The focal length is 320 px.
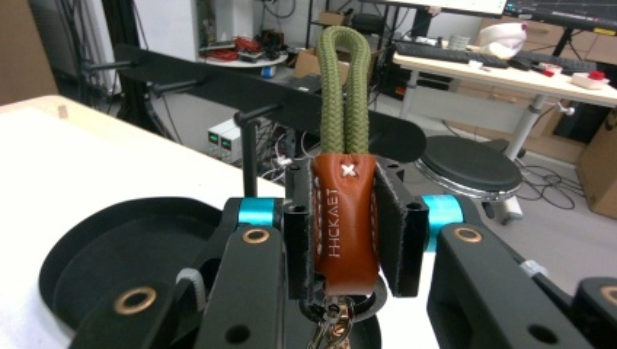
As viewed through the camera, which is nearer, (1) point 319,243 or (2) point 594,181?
(1) point 319,243

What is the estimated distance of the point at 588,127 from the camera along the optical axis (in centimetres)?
187.8

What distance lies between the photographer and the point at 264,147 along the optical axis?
166.4 centimetres

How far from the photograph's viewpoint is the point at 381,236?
0.278ft

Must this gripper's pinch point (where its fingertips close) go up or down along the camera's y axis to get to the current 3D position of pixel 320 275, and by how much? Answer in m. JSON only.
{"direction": "down", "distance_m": 0.022}

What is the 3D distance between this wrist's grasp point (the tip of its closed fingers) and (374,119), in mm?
80

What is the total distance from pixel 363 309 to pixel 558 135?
2.466m

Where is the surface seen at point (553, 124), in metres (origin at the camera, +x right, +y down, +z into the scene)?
(1.538, -0.311, 1.966)

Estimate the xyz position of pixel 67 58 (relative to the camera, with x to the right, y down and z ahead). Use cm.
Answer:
(-152.8, -73.1, 199.1)

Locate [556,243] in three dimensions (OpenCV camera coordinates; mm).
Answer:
(1097, 308, 1385)

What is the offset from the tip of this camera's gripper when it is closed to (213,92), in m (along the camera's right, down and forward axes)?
(-0.076, -0.064, 0.110)

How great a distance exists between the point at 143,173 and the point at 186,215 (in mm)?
120

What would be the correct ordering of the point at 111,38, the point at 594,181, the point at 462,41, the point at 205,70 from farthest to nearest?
the point at 594,181 > the point at 462,41 > the point at 111,38 > the point at 205,70

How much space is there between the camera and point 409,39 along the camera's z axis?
4.703 ft

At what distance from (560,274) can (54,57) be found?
9.798ft

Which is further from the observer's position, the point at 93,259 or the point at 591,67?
the point at 591,67

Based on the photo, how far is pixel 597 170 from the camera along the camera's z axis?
1.673 m

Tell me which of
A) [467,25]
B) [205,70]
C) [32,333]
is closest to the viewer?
[205,70]

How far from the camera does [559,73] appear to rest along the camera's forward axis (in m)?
1.224

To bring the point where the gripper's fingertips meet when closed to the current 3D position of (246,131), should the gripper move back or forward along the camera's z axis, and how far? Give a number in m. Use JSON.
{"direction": "forward", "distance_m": 0.125}

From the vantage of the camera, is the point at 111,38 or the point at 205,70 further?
the point at 111,38

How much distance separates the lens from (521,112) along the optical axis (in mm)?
1539

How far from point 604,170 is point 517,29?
3.013ft

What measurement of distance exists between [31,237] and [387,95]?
8.757 ft

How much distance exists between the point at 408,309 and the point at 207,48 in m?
2.811

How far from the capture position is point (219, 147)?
5.280ft

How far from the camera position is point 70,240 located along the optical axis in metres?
0.292
